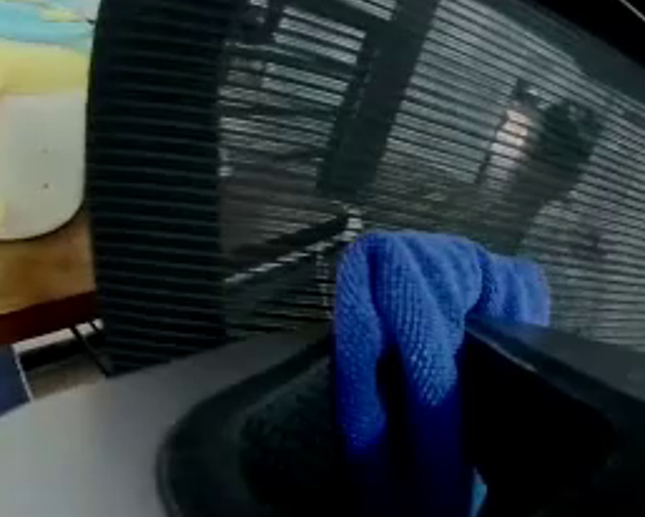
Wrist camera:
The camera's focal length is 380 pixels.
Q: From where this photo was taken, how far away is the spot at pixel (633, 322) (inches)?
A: ~7.2 in
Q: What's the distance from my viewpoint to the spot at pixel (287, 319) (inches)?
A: ~5.5 in
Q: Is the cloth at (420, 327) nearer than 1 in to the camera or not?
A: No
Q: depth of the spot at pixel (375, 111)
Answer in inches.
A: ~4.8 in
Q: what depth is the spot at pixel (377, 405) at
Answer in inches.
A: ~3.6 in
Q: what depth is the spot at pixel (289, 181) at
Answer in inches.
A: ~5.0 in
